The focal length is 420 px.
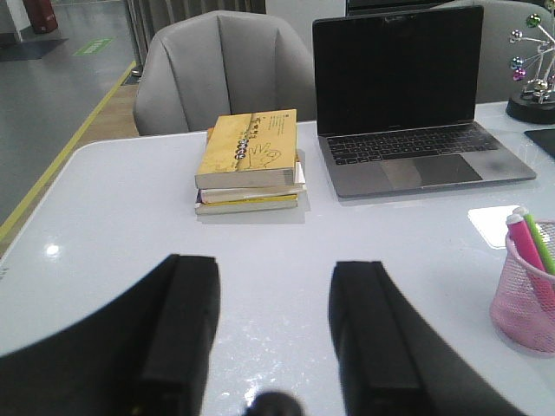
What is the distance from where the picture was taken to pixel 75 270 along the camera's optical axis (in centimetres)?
55.5

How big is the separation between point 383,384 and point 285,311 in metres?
0.41

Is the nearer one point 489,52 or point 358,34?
point 358,34

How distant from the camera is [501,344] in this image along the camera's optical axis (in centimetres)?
41.8

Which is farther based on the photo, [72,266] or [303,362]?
[72,266]

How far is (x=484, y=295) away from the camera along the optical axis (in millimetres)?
471

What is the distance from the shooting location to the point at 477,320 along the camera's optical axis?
1.459ft

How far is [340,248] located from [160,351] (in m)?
0.49

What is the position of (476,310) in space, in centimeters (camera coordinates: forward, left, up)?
(45.4, -21.0, -12.9)

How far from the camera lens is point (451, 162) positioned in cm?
69.1

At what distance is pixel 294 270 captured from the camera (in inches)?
20.61

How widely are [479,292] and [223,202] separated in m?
0.35

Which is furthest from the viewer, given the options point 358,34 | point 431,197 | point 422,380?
point 358,34

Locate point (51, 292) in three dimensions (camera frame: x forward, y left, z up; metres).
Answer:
(0.525, 0.277, -0.127)

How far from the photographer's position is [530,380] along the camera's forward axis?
1.267ft

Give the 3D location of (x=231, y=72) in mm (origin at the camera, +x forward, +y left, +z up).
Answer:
(1114, 123, 304)

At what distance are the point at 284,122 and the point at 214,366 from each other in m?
0.43

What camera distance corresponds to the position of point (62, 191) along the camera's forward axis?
0.72 metres

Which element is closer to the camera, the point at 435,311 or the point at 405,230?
the point at 435,311

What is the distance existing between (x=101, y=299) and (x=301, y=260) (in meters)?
0.24

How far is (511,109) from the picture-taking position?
843 mm

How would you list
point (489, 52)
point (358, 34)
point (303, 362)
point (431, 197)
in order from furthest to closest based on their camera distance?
point (489, 52) > point (358, 34) > point (431, 197) > point (303, 362)

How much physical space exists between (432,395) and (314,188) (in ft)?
2.00
